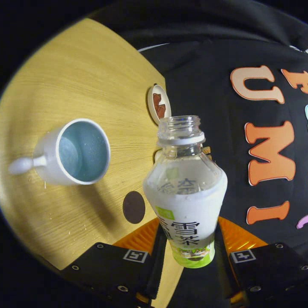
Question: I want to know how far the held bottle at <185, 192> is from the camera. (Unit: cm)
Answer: 7.6 centimeters

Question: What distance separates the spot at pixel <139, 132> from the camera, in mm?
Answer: 506 millimeters

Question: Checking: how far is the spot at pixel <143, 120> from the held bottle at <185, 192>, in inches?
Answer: 19.7 inches

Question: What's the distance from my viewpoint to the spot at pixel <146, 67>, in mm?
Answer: 651 millimeters

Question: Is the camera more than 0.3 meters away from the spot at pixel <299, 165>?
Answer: yes

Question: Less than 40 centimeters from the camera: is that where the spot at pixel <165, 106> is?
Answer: no

